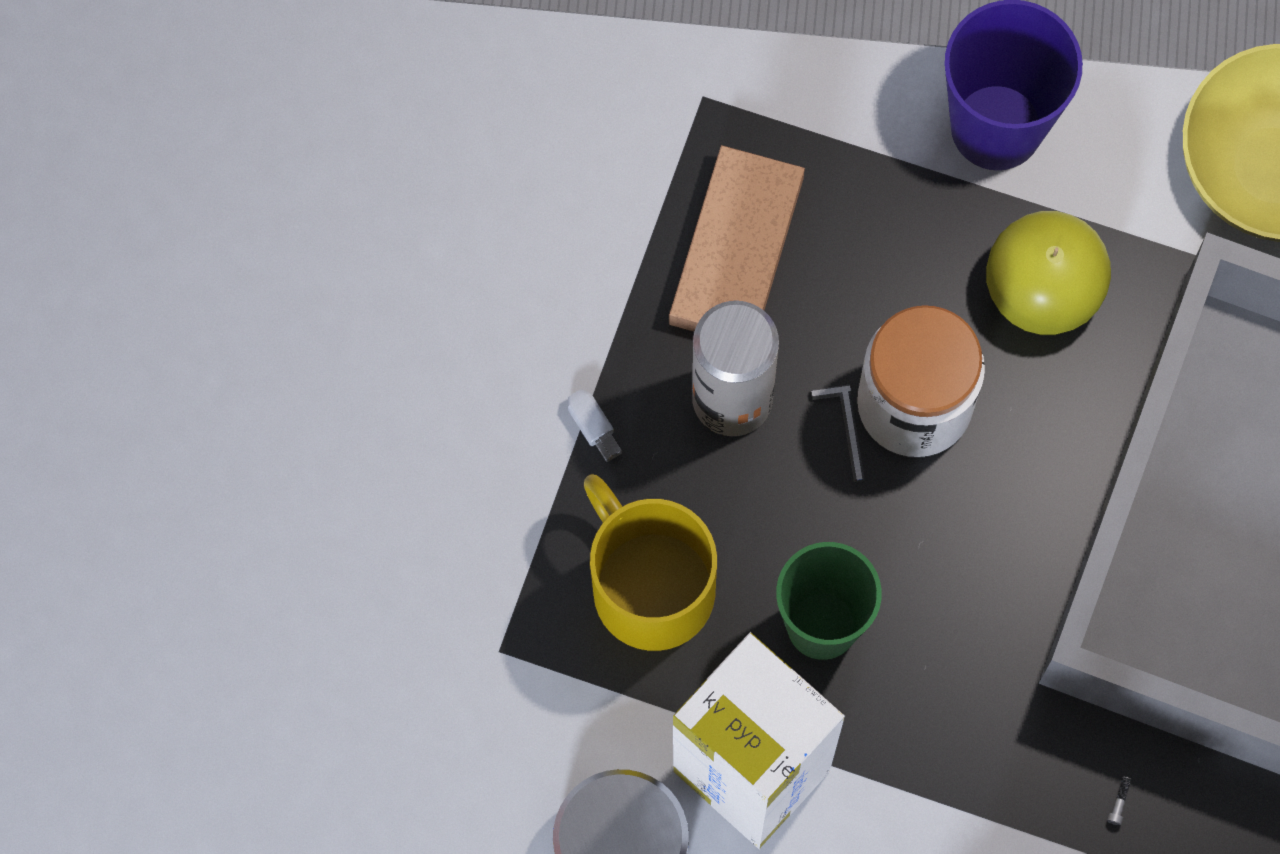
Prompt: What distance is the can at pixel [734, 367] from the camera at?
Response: 2.00 m.

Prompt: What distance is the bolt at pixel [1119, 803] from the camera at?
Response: 2.05 m.

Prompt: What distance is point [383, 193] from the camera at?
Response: 2.17 m.

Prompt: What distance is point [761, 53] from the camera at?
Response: 2.20 m.

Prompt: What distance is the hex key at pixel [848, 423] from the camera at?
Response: 2.12 m.

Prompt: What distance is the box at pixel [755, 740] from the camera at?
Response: 1.87 m.

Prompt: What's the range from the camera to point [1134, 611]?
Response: 2.09 m.

